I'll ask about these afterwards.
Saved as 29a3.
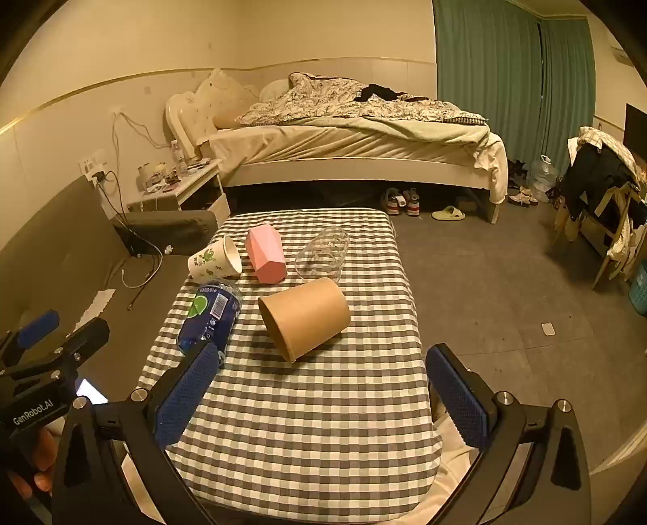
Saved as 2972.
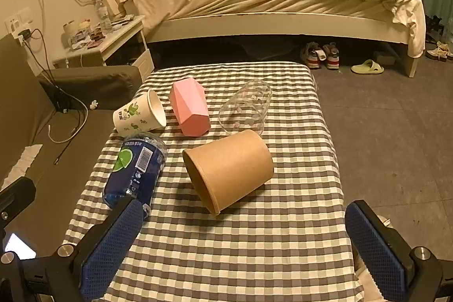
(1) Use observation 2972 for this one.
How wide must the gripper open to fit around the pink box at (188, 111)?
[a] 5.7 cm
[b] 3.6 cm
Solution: [a] 5.7 cm
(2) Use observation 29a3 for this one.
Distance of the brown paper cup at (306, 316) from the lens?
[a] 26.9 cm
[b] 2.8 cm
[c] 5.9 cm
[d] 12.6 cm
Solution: [a] 26.9 cm
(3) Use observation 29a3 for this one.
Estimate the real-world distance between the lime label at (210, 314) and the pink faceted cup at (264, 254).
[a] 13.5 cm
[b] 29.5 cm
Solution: [a] 13.5 cm
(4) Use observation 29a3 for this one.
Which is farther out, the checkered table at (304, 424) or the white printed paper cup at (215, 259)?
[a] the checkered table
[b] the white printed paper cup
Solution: [b] the white printed paper cup
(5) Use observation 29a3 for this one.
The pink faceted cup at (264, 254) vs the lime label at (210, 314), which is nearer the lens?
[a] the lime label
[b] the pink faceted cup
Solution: [a] the lime label
